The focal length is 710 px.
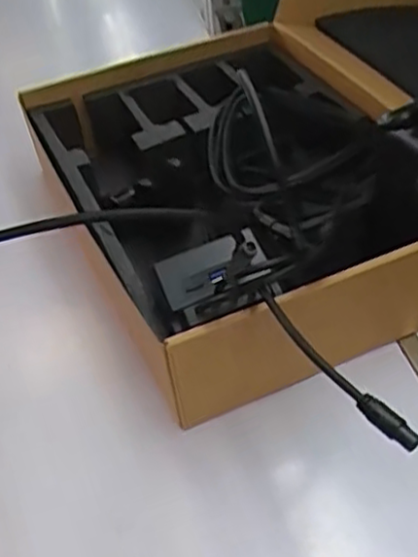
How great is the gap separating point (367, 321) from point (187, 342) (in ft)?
0.45

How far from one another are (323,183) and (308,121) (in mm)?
144

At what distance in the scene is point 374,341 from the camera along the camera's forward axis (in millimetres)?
495

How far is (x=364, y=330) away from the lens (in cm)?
48.5

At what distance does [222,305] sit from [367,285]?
104 mm

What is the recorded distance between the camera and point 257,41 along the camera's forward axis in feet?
2.35

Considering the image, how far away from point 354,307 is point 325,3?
1.449 feet

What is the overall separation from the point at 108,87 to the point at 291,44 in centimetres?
20.9

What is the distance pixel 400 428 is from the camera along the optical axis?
31.5cm

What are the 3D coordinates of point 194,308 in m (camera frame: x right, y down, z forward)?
(-0.008, 0.019, 0.432)

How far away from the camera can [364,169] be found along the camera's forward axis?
53.7 centimetres

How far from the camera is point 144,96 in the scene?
2.243 feet

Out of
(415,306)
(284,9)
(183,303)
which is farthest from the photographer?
(284,9)

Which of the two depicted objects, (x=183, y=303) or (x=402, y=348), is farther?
(x=402, y=348)

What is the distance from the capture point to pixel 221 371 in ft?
1.47

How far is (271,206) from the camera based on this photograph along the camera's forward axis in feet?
1.76

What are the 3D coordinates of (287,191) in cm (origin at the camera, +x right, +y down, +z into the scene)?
(6.1, -6.6, 54.8)

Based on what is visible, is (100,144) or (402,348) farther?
(100,144)

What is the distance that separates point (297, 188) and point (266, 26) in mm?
259

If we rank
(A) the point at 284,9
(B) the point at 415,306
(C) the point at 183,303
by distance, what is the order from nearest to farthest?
(C) the point at 183,303 → (B) the point at 415,306 → (A) the point at 284,9

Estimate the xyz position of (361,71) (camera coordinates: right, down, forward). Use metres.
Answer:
(0.173, -0.233, 0.810)

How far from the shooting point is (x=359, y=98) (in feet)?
2.69
